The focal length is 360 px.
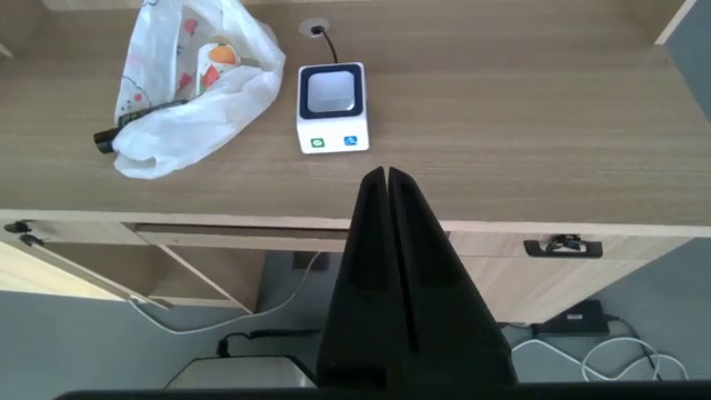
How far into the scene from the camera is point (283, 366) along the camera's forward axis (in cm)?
84.9

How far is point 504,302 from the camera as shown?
2.505 ft
